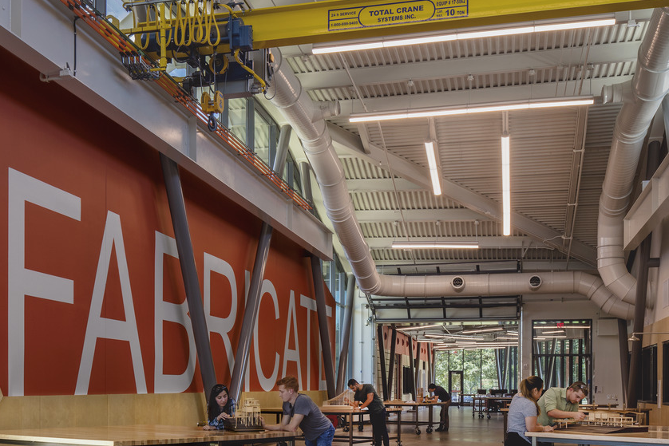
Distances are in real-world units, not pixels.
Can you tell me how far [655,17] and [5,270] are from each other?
30.7 feet

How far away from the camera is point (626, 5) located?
9.86 metres

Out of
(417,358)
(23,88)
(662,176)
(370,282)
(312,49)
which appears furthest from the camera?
(417,358)

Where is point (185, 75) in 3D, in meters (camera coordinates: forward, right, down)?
(12.44, -2.08, -2.06)

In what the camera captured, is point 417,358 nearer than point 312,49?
No

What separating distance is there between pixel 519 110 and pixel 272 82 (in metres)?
5.30

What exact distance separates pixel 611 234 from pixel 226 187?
1051 cm

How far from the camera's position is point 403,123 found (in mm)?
19450

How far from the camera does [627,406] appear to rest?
63.7ft

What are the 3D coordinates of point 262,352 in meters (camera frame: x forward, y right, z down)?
(17.45, -1.41, 2.50)

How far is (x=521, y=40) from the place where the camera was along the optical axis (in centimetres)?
1616

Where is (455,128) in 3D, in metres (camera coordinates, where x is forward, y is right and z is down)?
(19.66, 2.59, -2.04)

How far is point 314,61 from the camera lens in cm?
1677

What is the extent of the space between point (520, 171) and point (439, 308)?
875 cm

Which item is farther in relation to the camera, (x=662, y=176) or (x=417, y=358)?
(x=417, y=358)

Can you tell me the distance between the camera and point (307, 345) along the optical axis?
70.4ft

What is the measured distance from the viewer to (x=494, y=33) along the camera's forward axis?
11.1 metres

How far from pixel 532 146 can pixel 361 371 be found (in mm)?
11065

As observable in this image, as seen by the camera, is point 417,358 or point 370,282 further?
point 417,358

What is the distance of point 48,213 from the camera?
9.26 meters

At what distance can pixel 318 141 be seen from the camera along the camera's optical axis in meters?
16.9

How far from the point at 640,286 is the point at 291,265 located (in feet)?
24.5

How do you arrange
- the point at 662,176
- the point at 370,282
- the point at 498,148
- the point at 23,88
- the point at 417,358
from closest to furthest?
the point at 23,88 → the point at 662,176 → the point at 498,148 → the point at 370,282 → the point at 417,358
